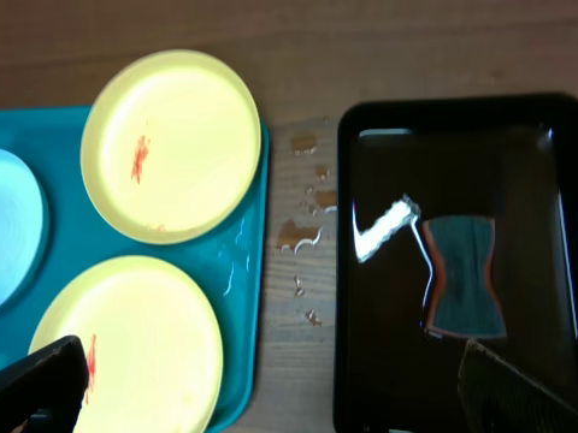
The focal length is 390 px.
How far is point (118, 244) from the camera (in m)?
0.39
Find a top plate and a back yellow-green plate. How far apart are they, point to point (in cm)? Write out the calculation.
Top plate: pixel (171, 138), depth ≈ 39.1 cm
Back yellow-green plate: pixel (134, 306), depth ≈ 36.3 cm
Gap in the image plane ≈ 16.4 cm
Depth gap = 39.1 - 36.3 = 2.8 cm
Total distance = sqrt(gap in the image plane^2 + depth gap^2) = sqrt(16.4^2 + 2.8^2) = 16.6 cm
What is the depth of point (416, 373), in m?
0.31
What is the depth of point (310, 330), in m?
0.34
